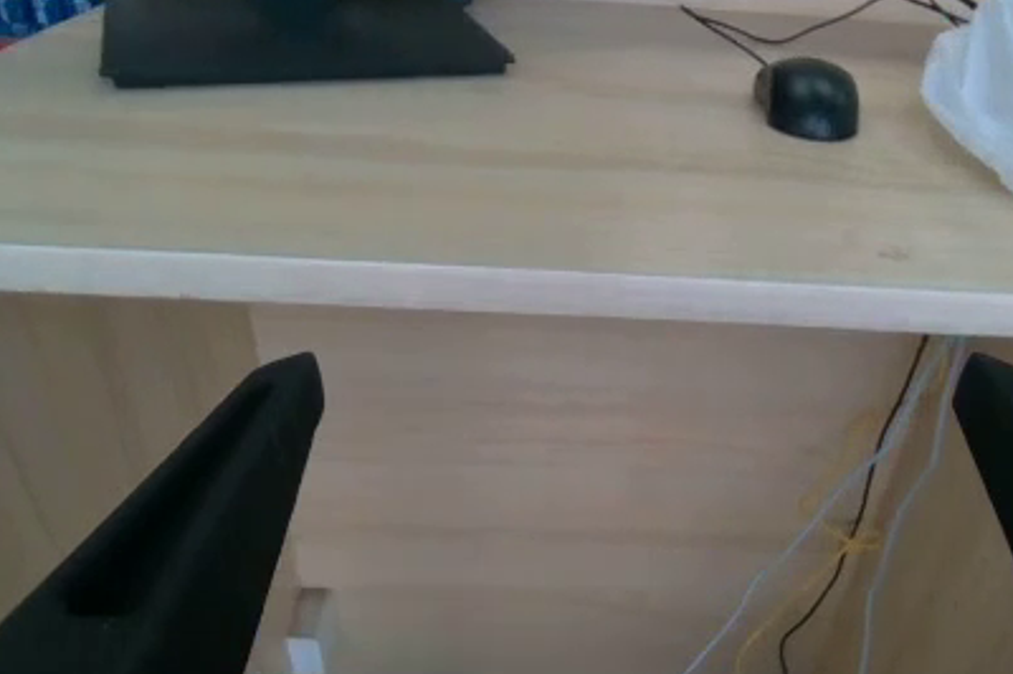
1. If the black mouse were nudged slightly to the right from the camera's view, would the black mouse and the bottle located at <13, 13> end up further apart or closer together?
further apart
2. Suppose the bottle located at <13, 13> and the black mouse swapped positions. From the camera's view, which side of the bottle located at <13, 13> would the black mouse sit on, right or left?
left
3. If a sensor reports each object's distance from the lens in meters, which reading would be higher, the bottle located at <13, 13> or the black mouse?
the bottle
